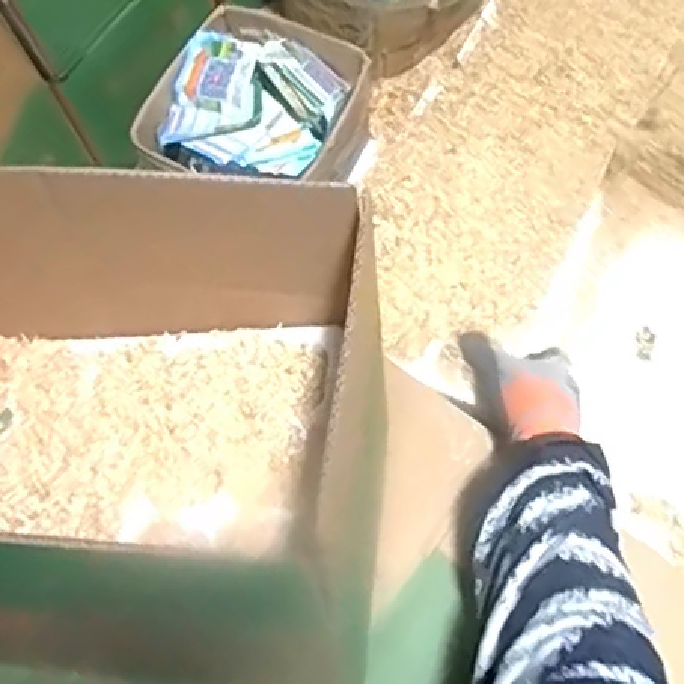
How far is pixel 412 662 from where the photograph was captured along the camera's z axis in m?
0.577

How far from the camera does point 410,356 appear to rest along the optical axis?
0.665 meters

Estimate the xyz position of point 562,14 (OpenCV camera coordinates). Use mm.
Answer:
(215, -320, 792)

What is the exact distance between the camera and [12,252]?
524mm

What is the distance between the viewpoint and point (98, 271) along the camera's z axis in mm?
531

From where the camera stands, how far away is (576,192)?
0.715 metres

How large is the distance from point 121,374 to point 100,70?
371 mm

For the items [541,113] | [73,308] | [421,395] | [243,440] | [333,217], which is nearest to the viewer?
[333,217]

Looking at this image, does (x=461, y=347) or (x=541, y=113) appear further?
(x=541, y=113)

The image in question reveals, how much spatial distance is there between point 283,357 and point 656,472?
0.358 meters

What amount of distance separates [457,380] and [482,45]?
34.2 centimetres

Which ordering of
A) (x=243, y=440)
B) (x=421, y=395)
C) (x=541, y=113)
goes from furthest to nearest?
(x=541, y=113) > (x=421, y=395) > (x=243, y=440)

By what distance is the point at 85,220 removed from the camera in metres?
0.487

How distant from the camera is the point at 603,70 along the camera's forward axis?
76.5 centimetres

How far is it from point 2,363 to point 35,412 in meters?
0.054

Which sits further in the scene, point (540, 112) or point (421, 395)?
point (540, 112)

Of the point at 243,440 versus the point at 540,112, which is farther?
the point at 540,112

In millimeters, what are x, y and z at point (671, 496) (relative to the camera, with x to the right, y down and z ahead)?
(267, 124, 684)

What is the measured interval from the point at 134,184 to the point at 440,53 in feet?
1.736

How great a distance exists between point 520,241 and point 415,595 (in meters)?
0.295

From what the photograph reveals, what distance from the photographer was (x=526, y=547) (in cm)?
49.3

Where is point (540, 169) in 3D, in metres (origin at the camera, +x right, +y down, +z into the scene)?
(0.175, -0.152, 0.728)

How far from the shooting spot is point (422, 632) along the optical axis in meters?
0.582
